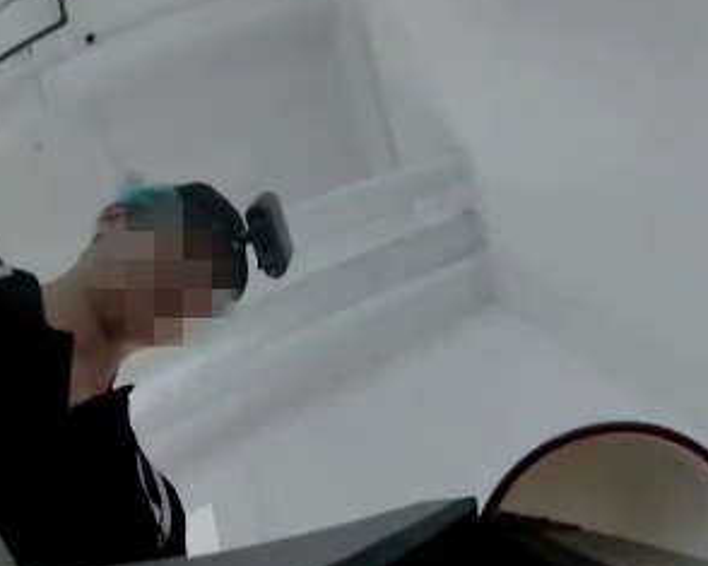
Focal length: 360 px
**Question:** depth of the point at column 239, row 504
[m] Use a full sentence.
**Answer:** The estimated depth of the point at column 239, row 504 from the camera is 0.924 metres.

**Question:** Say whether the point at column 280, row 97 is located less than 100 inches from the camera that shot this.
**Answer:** Yes.

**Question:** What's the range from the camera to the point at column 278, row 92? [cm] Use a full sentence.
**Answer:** The range from the camera to the point at column 278, row 92 is 171.6 centimetres.

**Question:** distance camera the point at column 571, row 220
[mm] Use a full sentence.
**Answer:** The camera is separated from the point at column 571, row 220 by 685 millimetres.

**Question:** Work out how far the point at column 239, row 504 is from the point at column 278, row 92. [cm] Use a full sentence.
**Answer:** The actual distance between the point at column 239, row 504 and the point at column 278, row 92 is close to 167.4 centimetres.

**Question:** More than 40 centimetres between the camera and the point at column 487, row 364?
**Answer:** Yes.

